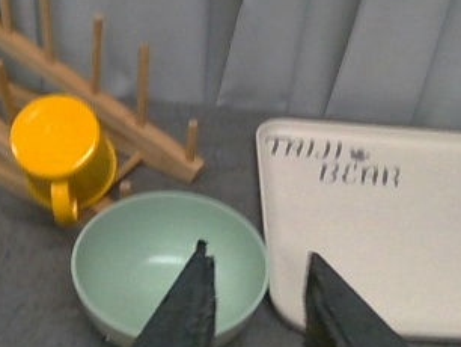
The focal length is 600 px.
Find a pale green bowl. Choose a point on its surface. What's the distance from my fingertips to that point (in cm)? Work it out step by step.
Where the fingertips would meet: at (257, 267), depth ≈ 10.2 cm
Pale green bowl: at (131, 251), depth ≈ 45.9 cm
Ahead = object depth − fingertip depth = 45.9 − 10.2 = 35.7 cm
Right of the fingertips ≈ -6.0 cm
Down from the fingertips ≈ 5.2 cm
Straight-line distance = √(ahead² + right² + down²) = √(35.7² + (-6.0)² + 5.2²) = 36.6 cm
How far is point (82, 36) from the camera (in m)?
0.65
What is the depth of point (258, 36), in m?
0.63
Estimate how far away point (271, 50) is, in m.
0.65
